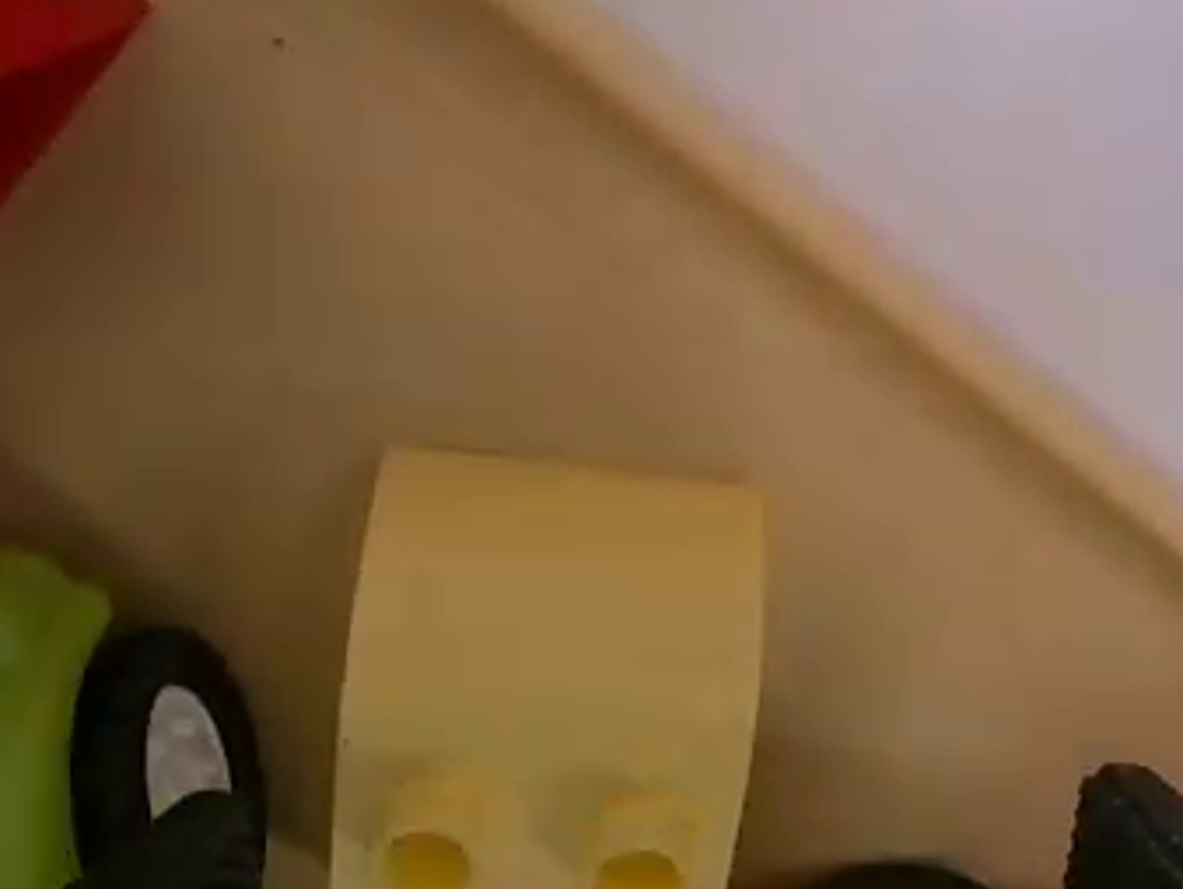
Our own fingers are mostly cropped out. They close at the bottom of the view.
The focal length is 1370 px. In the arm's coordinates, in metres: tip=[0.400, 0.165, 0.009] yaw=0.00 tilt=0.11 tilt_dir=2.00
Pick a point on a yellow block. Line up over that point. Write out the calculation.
Yellow block: pixel (554, 684)
Spot straight below the gripper: (674, 741)
Error right in the picture ≈ -0.009 m
Error up in the picture ≈ 0.006 m
Picture right, in the arm's axes = (cos(yaw), sin(yaw)) = (cos(0.00), sin(0.00)) = (1.000, 0.000)
Picture up, in the arm's axes = (-sin(yaw), cos(yaw)) = (0.000, 1.000)
Move = error right × picture right + error up × picture up = -0.009 × (1.000, 0.000) + 0.006 × (0.000, 1.000) = (-0.009, 0.006) m
New position = tip + move = (0.400, 0.165) + (-0.009, 0.006) = (0.391, 0.171) m
Distance to move = √((-0.009)² + 0.006²) = 0.011 m
Lined up already (within 0.02 m)? 0.011 < 0.02, so yes
